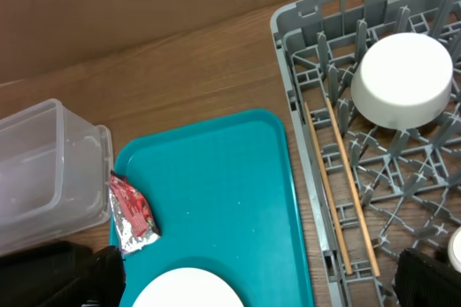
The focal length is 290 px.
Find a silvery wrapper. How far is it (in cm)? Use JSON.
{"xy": [131, 242], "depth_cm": 44.0}
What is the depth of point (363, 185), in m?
0.382
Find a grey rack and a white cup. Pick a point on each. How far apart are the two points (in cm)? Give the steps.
Grey rack: at (449, 172), depth ≈ 35.6 cm
White cup: at (400, 85), depth ≈ 32.5 cm
Difference across the image ≈ 12.8 cm
Depth difference = 35.6 - 32.5 = 3.1 cm
Total distance = sqrt(difference across the image^2 + depth difference^2) = sqrt(12.8^2 + 3.1^2) = 13.2 cm
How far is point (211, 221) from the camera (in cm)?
43.1
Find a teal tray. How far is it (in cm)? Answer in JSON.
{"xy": [207, 168], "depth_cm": 46.3}
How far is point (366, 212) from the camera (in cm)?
37.2
